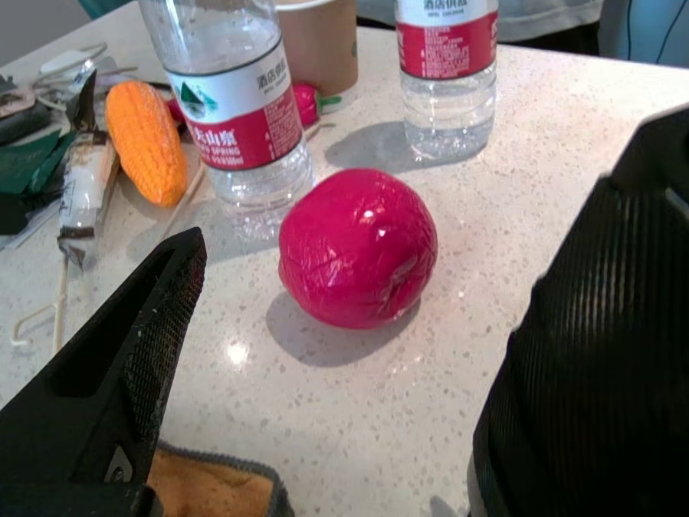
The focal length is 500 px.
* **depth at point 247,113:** 25.8 centimeters
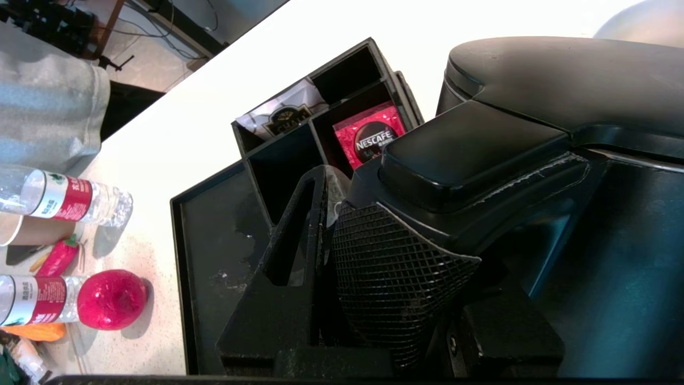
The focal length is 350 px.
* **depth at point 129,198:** 56.0 centimeters
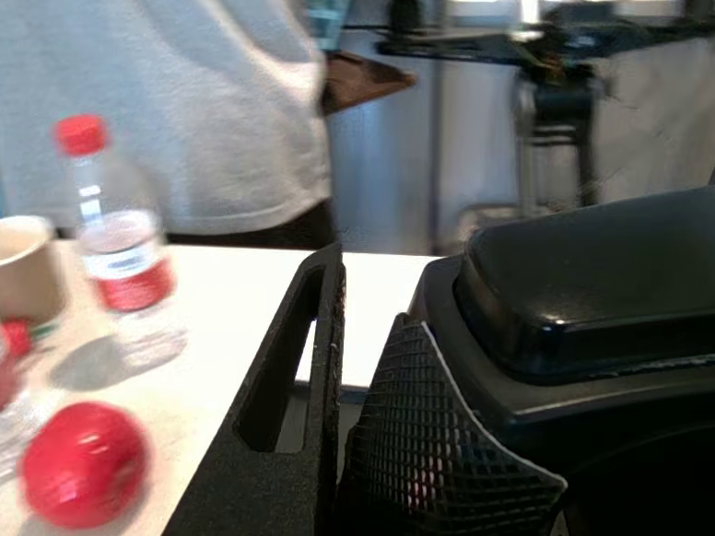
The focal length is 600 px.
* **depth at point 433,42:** 142.2 centimeters
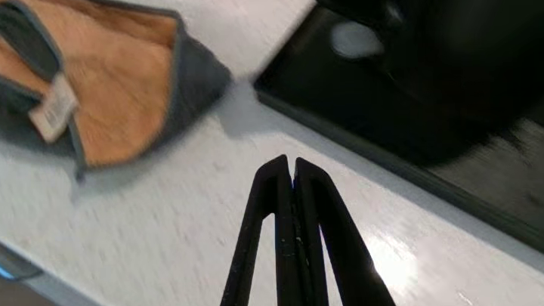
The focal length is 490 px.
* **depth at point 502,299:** 27.3 centimeters
